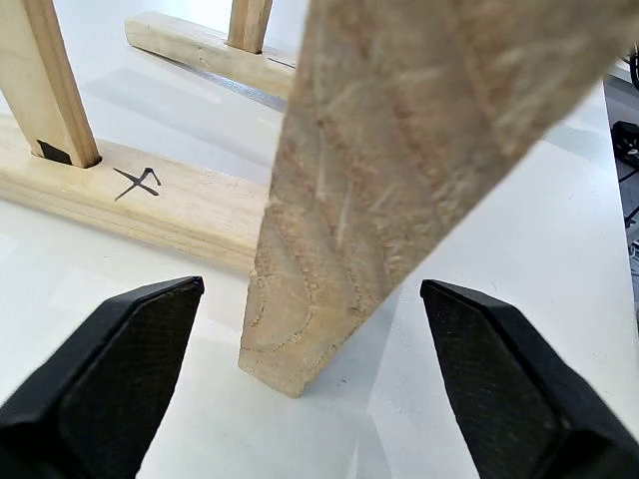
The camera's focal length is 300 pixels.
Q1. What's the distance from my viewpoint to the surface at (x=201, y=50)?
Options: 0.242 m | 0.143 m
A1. 0.242 m

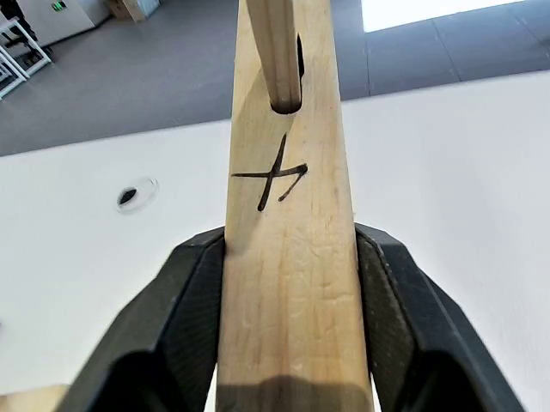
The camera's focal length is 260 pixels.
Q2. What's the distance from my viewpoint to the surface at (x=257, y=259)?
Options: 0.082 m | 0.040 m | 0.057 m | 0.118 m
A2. 0.082 m

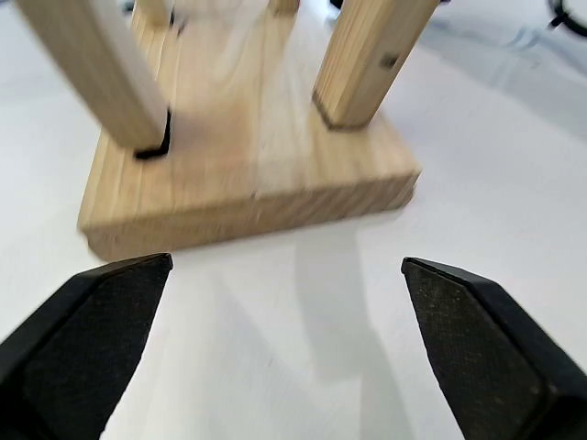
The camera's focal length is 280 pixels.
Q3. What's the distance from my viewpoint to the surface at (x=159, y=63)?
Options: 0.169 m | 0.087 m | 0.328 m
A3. 0.169 m

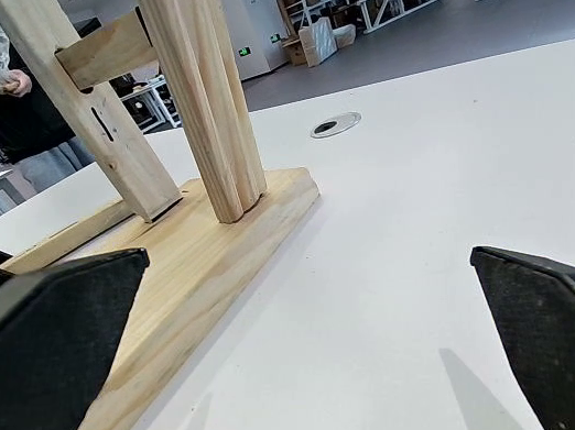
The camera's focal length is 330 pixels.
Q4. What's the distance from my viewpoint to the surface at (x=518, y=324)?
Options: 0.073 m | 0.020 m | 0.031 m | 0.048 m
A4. 0.073 m

